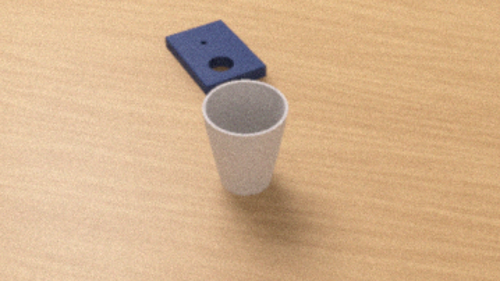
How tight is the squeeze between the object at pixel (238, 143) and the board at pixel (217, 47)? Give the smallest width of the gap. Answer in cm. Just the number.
5.9
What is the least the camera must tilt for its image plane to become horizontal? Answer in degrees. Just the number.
47
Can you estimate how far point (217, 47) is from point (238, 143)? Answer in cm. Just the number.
14.2
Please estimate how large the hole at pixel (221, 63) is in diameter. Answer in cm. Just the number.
1.7
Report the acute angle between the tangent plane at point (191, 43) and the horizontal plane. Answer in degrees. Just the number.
0
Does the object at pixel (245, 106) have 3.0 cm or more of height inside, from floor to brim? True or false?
True.
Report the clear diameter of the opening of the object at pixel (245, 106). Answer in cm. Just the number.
4.2
